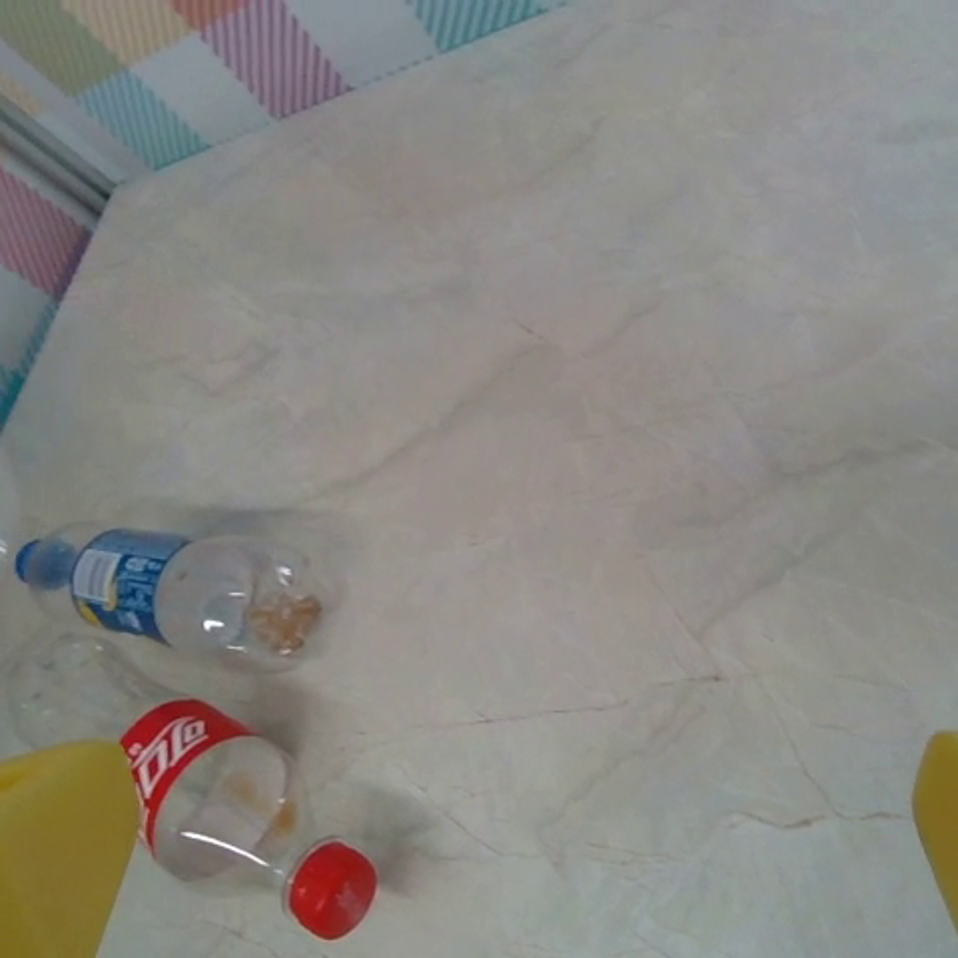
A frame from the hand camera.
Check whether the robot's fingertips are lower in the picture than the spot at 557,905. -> no
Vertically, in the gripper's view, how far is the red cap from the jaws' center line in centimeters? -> 17.8 down
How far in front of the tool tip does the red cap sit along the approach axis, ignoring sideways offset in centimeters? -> 11.9
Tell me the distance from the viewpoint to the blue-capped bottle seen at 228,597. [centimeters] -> 34.8
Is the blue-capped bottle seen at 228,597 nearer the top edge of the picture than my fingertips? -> yes
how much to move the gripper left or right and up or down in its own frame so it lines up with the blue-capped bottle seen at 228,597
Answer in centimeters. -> 12.8 to the left, then 12.8 down
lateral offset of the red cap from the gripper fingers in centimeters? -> 6.5 to the left
